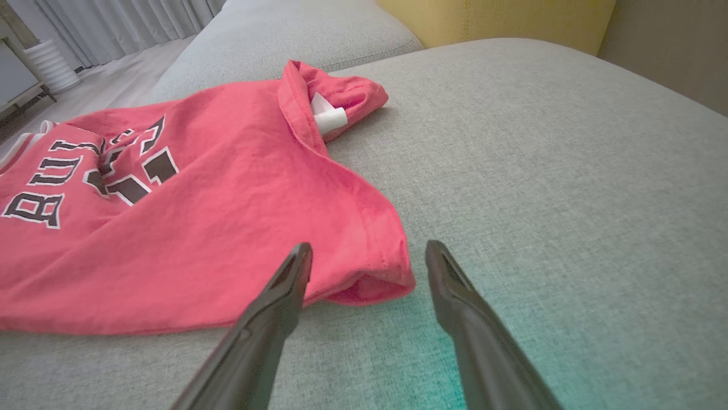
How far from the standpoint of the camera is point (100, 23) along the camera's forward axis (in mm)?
2564

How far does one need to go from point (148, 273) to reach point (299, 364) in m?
0.09

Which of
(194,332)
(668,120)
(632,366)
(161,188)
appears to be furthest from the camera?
(668,120)

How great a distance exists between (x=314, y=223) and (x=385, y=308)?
53 millimetres

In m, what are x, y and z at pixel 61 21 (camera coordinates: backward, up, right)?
(-2.459, 1.987, -2.915)

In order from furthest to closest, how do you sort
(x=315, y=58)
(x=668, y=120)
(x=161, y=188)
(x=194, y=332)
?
(x=315, y=58) → (x=668, y=120) → (x=161, y=188) → (x=194, y=332)

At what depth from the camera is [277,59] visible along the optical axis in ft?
1.60

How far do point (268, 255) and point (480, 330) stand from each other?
0.10 meters

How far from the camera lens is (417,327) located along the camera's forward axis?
0.385 feet

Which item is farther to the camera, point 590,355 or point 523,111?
point 523,111

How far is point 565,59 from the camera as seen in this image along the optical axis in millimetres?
274

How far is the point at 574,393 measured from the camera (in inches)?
3.84

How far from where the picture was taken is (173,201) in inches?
5.74

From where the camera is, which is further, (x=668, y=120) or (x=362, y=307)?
(x=668, y=120)

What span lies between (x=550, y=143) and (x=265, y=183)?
0.18 metres

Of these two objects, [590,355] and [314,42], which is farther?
[314,42]

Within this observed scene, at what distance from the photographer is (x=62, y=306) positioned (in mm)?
129

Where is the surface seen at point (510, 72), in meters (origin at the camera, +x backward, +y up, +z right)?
(-0.257, 0.145, 0.136)

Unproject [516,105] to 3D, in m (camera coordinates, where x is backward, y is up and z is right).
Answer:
(-0.212, 0.094, 0.116)

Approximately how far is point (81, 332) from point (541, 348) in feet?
0.68

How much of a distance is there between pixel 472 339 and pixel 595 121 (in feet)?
0.67

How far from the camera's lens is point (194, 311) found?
0.13 meters

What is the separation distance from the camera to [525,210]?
0.477ft
